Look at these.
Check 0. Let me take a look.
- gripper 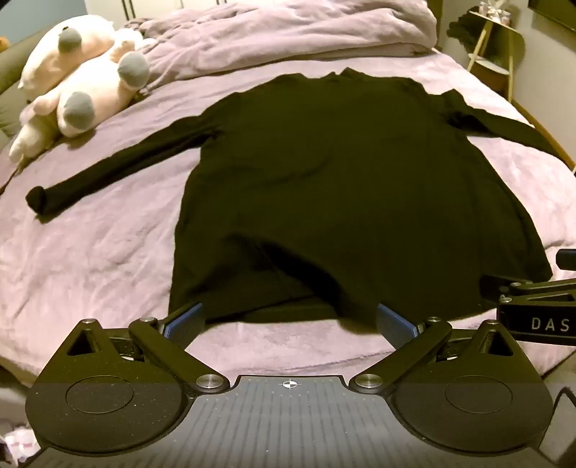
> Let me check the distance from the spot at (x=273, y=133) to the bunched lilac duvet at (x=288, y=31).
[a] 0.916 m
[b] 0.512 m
[b]
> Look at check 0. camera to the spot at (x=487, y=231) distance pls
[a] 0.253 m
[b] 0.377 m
[a]
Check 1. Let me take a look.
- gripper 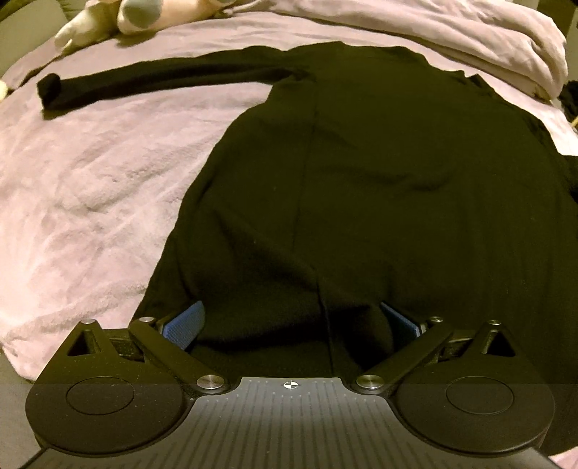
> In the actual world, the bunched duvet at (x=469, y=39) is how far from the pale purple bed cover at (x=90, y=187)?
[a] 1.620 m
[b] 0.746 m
[b]
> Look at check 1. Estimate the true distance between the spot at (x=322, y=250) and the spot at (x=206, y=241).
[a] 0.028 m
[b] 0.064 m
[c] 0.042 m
[b]
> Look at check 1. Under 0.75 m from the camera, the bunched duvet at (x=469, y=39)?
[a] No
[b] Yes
[b]
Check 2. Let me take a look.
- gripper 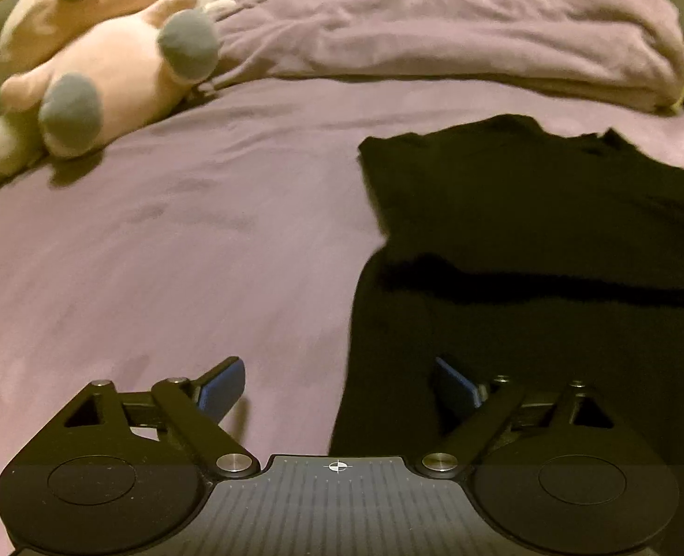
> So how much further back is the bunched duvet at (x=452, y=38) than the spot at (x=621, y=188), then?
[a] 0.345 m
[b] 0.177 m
[b]
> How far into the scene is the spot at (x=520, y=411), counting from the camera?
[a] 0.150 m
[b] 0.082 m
[b]
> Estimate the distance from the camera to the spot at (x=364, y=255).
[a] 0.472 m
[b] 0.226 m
[b]
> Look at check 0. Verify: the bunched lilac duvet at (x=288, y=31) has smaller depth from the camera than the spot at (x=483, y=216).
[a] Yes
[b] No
[b]
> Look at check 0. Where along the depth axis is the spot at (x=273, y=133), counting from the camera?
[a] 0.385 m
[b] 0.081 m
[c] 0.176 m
[a]
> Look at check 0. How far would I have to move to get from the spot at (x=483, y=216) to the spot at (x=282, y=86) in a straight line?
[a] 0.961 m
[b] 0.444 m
[b]
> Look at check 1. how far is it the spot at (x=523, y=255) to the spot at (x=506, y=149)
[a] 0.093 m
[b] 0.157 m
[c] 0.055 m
[b]
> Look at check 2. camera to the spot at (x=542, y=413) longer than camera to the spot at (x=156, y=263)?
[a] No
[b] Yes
[a]
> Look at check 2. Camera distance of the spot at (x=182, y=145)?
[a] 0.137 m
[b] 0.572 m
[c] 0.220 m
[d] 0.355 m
[d]
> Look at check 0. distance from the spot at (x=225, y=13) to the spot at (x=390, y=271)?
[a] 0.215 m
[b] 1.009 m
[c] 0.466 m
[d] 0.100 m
[b]
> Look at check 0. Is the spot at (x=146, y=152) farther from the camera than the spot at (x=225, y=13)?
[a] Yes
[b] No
[b]
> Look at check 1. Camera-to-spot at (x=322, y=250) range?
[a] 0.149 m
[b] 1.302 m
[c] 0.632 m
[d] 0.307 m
[a]
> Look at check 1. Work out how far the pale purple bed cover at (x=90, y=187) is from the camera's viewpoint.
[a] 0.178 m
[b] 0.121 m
[a]
